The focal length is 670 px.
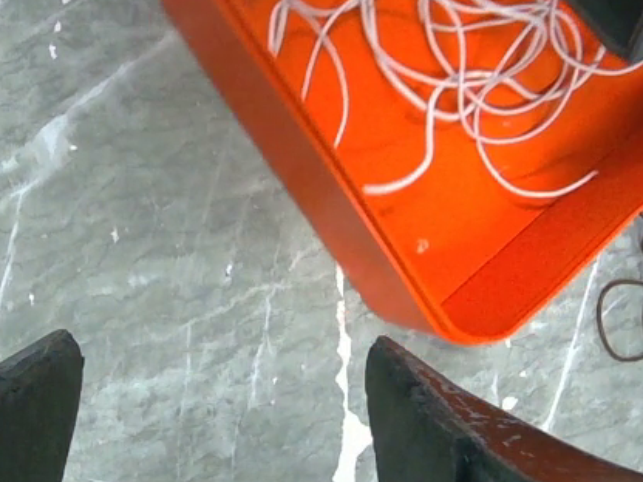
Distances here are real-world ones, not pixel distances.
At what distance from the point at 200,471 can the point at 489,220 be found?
16.7 centimetres

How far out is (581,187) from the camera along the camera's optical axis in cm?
32.2

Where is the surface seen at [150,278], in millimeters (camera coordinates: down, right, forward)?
(15, -66, 253)

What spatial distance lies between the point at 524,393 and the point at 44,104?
24.9 centimetres

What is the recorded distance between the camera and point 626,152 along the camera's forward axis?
32.9 cm

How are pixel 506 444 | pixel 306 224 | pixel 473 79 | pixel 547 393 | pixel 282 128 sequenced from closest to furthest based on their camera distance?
pixel 506 444, pixel 282 128, pixel 306 224, pixel 473 79, pixel 547 393

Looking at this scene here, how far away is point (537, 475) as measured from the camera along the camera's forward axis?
7.3cm

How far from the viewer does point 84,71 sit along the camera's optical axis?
0.786 ft

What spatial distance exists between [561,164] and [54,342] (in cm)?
26.2

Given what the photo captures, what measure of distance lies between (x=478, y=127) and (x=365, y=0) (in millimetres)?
75

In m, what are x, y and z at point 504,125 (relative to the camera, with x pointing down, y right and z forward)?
(-0.051, 0.081, 0.310)

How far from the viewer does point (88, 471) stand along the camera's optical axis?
9.70 inches

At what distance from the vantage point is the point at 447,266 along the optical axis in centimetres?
30.3

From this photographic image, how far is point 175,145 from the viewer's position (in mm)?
254

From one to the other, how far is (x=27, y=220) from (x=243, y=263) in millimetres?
84

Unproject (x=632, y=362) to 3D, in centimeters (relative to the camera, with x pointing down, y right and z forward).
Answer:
(6.2, 15.6, 35.1)

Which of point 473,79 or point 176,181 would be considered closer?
point 176,181

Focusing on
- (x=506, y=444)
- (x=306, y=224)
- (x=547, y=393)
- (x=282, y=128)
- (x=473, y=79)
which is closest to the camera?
(x=506, y=444)

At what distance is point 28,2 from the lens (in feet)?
0.757

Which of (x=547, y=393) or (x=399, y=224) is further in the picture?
(x=547, y=393)

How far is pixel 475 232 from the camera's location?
30.7cm

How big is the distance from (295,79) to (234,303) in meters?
0.093

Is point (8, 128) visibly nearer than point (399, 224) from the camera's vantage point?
Yes
